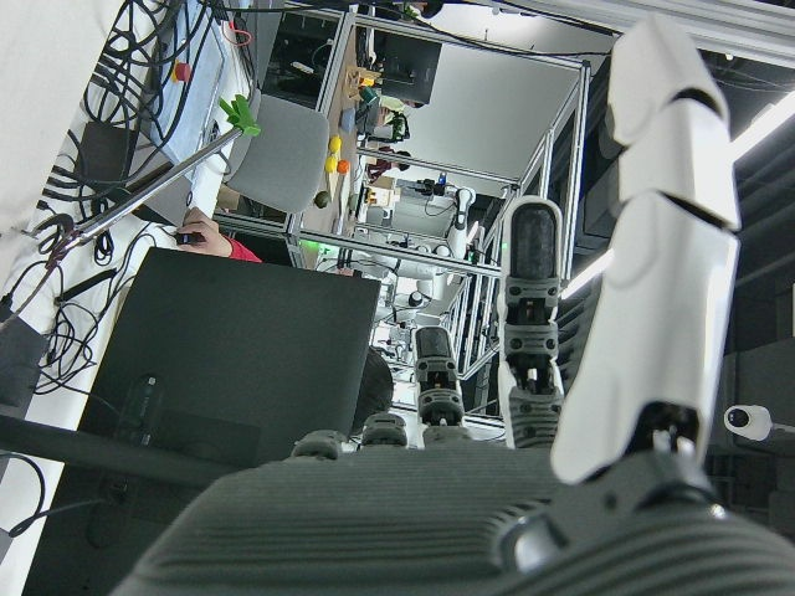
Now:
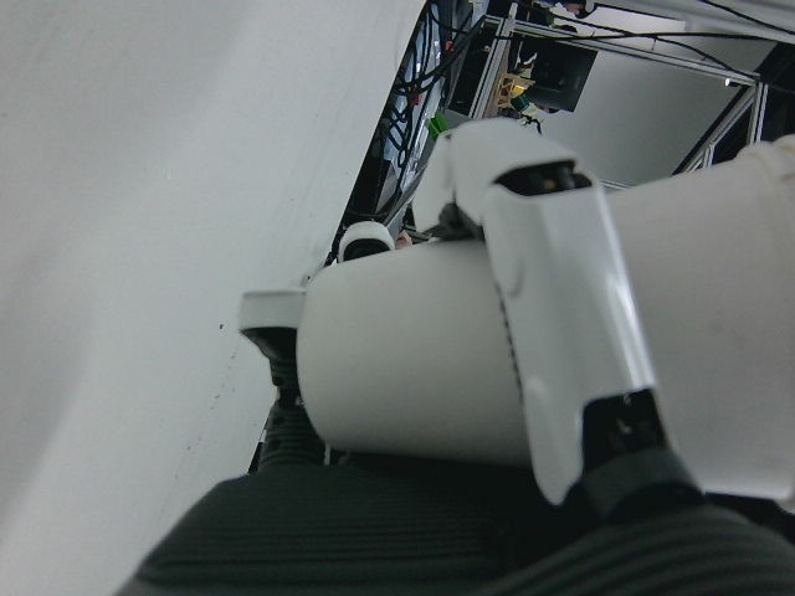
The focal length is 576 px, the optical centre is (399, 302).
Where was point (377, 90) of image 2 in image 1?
[71, 48]
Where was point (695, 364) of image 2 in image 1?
out of view
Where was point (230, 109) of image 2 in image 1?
out of view
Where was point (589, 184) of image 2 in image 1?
on the gripper
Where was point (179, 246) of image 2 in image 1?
out of view
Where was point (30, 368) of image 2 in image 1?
out of view
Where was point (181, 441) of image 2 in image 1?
out of view
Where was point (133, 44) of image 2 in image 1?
out of view
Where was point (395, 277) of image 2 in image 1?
out of view
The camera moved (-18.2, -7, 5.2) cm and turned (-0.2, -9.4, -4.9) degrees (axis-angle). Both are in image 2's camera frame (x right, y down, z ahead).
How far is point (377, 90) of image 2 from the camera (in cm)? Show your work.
Match in image 1: (71, 48)
Lens distortion: small
With the camera's turn undone = (71, 48) rotated by (0.2, 9.4, 4.9) degrees = (207, 42)
Disparity in x = 207 - 377 = -170 px
Pixels from centre = 207 - 399 = -192 px
Depth = (focal length * move right - pixels from centre * move ahead) / disparity = (576 * (-18.2) - (-192) * 5.2) / (-170) = (-10483.2 - (-998.4)) / (-170) = -9484.8 / (-170) = 55.8 cm
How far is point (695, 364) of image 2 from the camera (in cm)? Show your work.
Match in image 1: out of view, so can't triangulate
Estimated depth ≈ 8.9 cm
